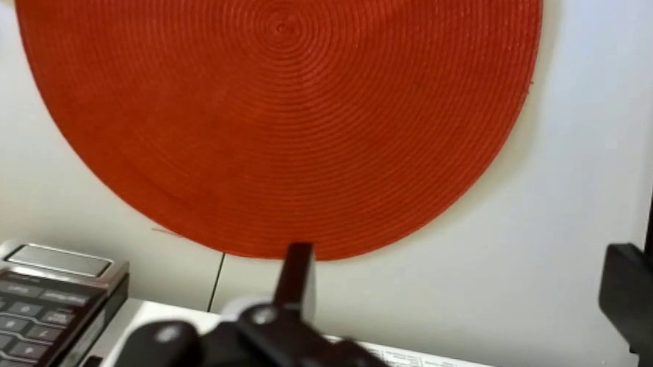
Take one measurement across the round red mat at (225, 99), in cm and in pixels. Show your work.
True size ≈ 36.2 cm
Edge pixels: (42, 99), (525, 99)
Size in the image = 525 − 42 = 483 px
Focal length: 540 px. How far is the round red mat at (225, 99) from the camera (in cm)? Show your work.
Depth = focal length × true size / size in the image = 540 × 36.2 / 483 = 40.5 cm
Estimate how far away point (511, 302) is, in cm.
47.4
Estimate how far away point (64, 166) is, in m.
0.417
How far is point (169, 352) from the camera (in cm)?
10.1
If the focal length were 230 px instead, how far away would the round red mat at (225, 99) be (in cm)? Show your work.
Depth = focal length × true size / size in the image = 230 × 36.2 / 483 = 17.2 cm
